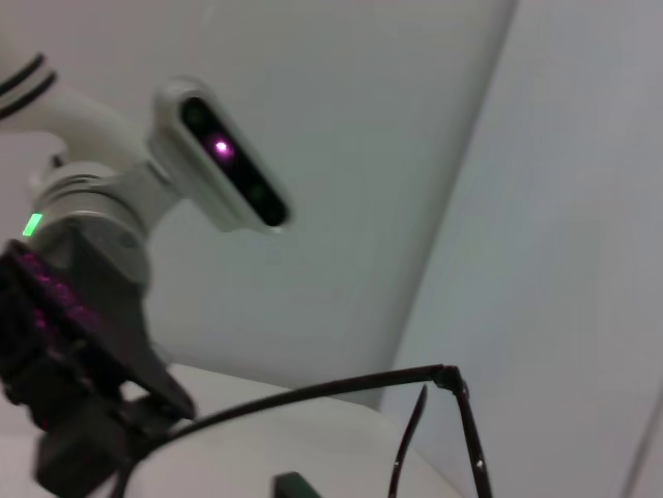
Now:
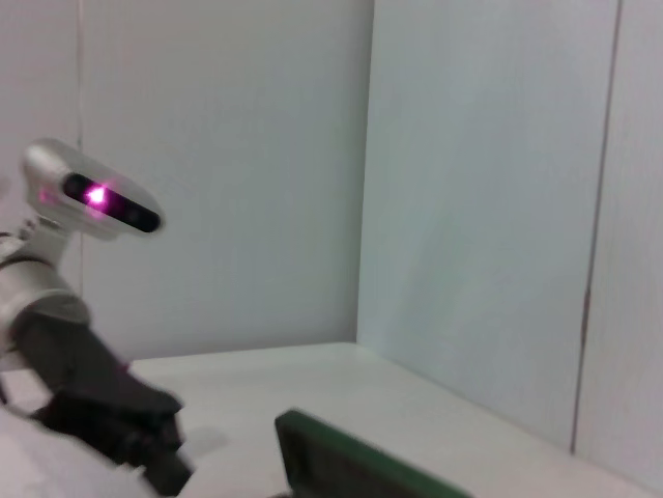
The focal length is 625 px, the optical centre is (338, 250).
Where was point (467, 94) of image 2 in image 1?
[557, 199]
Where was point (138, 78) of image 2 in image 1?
[235, 91]
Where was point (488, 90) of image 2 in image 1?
[580, 202]
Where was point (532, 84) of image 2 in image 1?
[630, 210]
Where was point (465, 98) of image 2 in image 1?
[554, 202]
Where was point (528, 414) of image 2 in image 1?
out of view
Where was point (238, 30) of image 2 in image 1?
[345, 72]
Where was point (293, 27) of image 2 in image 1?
[399, 84]
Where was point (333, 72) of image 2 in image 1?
[424, 137]
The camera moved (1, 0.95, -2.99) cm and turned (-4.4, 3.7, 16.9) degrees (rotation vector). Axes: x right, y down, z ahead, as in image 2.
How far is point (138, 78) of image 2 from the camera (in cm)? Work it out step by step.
In image 1: (235, 91)
Lens distortion: small
Without the rotation = (235, 91) rotated by (4.4, -3.7, -16.9) degrees = (140, 81)
Shift in y = 81 − 78 = 3 px, too small to triangulate
Estimated depth ≈ 68.9 cm
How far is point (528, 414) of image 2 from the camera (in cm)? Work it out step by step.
In image 1: out of view, so can't triangulate
Estimated depth ≈ 61.5 cm
